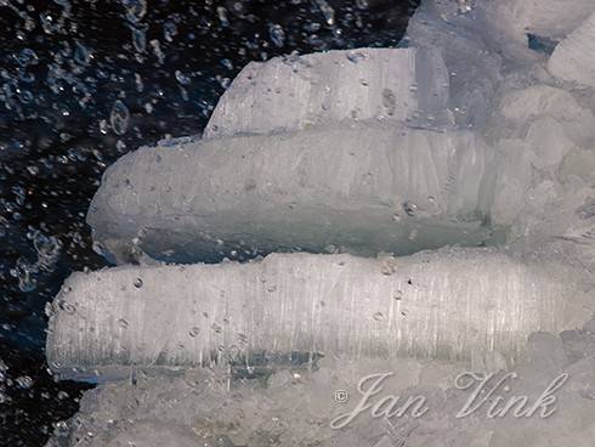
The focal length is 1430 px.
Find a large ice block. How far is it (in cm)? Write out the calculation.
Pixel: (313, 307)
Endpoints: (51, 322), (581, 298)
Span in the image = sqrt((581 - 51)**2 + (322 - 298)**2) = 531 px
True span ~ 68.0 cm
Distance = focal length * true span / span in the image = 1430 * 68.0 / 531 = 183.1 cm
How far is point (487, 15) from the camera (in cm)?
224.0
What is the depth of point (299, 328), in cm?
184.3
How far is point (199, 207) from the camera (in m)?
1.964
